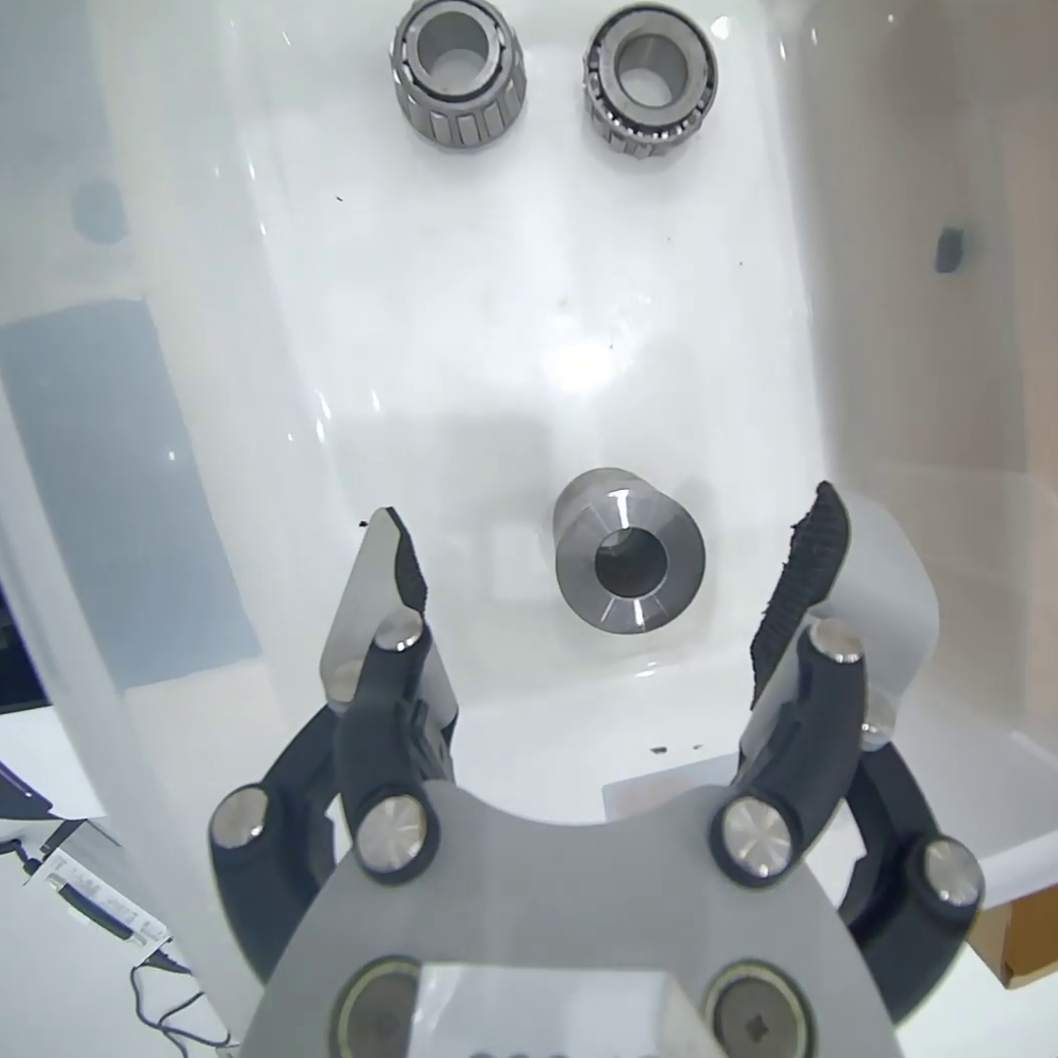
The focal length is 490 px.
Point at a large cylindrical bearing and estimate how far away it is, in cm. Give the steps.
Location: (456, 103)
Edge pixels: (394, 81), (523, 56)
Size in the image = √((523 - 394)² + (81 - 56)²) = 131 px
Actual size ≈ 3.6 cm
Distance from the camera = focal length × actual size / size in the image = 490 × 3.6 / 131 = 13.5 cm
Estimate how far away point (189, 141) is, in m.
0.136
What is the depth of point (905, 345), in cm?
13.3
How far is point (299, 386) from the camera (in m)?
0.152
